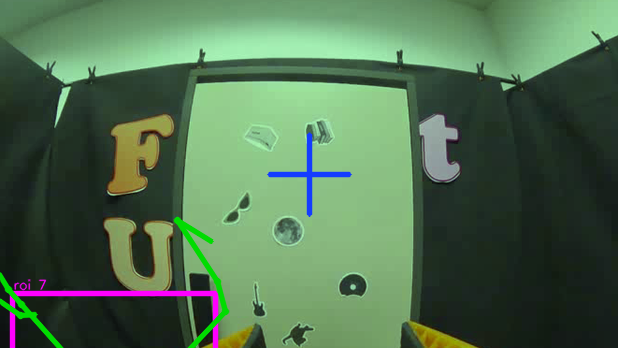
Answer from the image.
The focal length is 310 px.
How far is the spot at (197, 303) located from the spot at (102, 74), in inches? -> 59.4
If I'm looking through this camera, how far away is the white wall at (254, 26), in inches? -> 56.3
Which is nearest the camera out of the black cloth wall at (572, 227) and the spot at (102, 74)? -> black cloth wall at (572, 227)
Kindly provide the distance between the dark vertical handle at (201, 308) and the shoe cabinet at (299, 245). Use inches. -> 7.1
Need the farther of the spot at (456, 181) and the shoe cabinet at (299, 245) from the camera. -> spot at (456, 181)
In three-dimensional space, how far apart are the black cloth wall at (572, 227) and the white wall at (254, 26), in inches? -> 69.0
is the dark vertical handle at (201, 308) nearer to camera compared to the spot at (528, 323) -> Yes.
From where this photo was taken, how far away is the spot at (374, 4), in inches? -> 61.4
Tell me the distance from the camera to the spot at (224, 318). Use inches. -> 15.6
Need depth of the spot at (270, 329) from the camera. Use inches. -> 15.6
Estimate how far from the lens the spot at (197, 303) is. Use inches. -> 15.0
